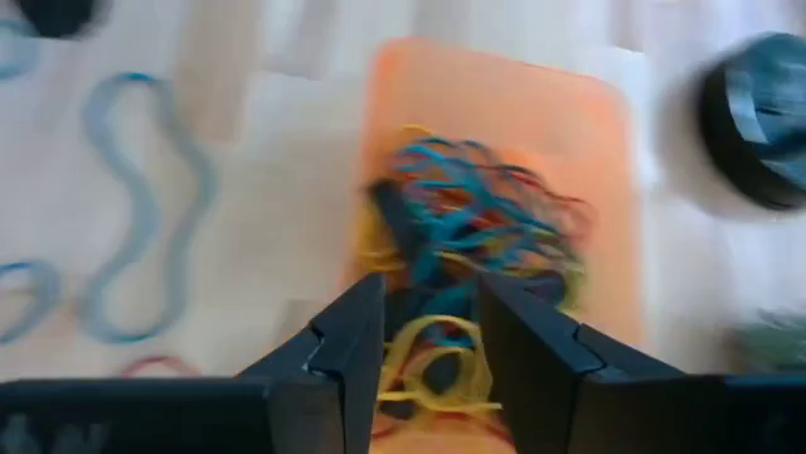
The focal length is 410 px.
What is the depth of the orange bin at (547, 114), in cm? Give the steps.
Physical span ≈ 19.6 cm
Opposite edges: (374, 66), (637, 229)
Apparent span = √((637 - 374)² + (229 - 66)²) = 309 px
Distance = focal length × physical span / apparent span = 410 × 19.6 / 309 = 26.0 cm
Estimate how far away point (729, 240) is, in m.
0.272
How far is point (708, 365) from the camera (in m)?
0.245
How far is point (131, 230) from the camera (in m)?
0.205
